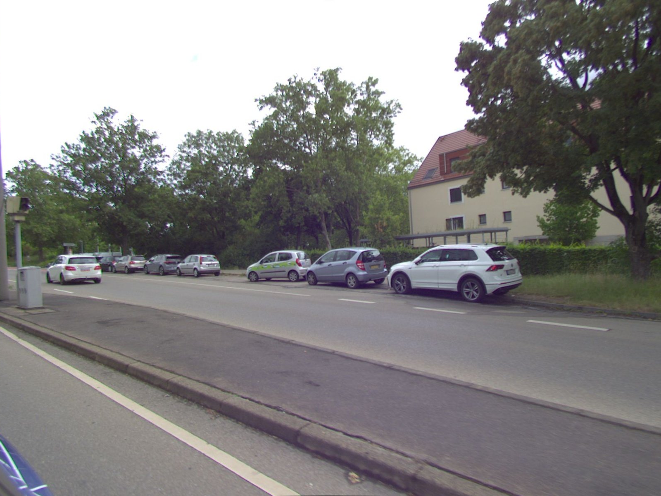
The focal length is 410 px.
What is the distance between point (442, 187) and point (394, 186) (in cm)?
699

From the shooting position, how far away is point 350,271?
16401mm

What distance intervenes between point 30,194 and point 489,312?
78.2m

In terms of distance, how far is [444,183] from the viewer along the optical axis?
40.6 meters

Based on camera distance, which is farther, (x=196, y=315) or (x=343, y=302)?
(x=343, y=302)

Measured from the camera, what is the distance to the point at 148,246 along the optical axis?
53.2 metres

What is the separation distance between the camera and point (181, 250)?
48.0 metres

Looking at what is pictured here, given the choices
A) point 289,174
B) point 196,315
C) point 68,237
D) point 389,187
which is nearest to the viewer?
point 196,315

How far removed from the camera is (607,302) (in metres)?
10.8

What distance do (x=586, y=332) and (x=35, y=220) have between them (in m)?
79.3

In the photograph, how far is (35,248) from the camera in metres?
80.1

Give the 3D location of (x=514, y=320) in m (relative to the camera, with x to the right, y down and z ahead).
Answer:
(4.02, 1.54, 9.01)

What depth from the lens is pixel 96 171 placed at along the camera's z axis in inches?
1496

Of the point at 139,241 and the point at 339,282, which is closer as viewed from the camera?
the point at 339,282

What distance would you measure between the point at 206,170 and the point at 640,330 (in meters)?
41.8

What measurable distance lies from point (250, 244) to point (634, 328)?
36062 mm

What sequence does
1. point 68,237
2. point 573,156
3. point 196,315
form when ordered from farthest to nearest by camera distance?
point 68,237, point 573,156, point 196,315

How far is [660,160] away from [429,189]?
30.9m

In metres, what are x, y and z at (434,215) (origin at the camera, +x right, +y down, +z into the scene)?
(10.58, -3.23, 41.83)

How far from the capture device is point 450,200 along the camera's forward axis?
133 feet

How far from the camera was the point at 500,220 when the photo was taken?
36392 mm

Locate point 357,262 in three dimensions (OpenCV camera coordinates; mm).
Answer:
(1074, 548, 16337)

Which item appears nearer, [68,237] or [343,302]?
[343,302]
